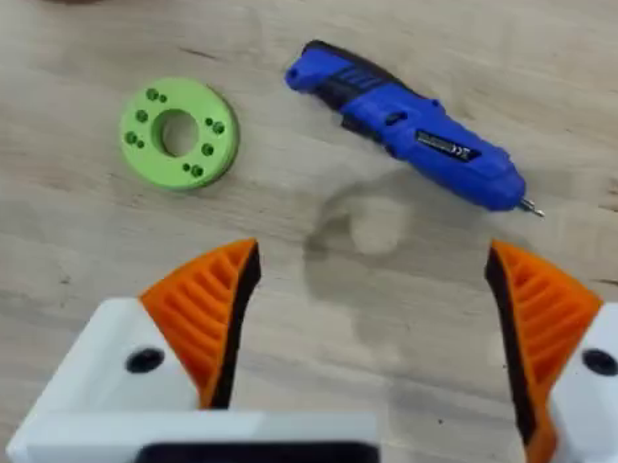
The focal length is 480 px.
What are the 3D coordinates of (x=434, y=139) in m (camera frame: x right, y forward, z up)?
(0.093, 0.351, 0.068)

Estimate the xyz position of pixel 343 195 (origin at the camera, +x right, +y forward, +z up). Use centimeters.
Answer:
(2.9, 40.2, 3.0)

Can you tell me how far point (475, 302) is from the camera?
39.7 cm

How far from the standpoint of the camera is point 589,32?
377mm

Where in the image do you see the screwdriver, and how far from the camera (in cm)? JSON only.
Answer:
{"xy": [409, 123], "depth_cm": 35.3}

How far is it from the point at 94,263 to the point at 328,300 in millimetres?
197

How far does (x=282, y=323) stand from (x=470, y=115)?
234 mm

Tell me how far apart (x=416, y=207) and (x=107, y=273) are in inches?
10.33

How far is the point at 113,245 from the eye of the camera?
0.421 m

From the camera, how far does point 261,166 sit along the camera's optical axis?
0.407 meters

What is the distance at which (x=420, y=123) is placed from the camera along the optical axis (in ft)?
1.157

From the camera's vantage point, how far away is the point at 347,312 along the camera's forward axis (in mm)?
407

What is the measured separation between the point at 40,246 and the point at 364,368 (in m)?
0.288

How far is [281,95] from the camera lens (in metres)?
0.402

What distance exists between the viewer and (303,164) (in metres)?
0.404
